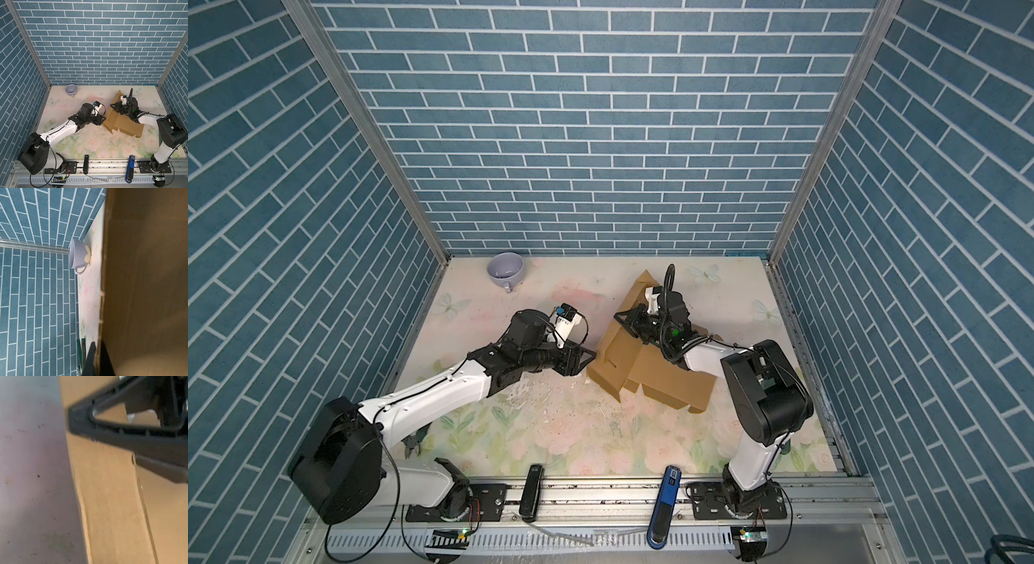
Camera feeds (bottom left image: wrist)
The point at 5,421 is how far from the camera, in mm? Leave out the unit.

317

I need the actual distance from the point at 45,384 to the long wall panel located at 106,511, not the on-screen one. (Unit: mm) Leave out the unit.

285

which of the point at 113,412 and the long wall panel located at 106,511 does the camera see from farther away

point at 113,412

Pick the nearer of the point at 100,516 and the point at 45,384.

point at 100,516

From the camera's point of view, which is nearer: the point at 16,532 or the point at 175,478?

point at 175,478

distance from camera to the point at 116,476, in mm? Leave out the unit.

142

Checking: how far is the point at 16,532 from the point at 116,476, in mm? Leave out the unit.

147

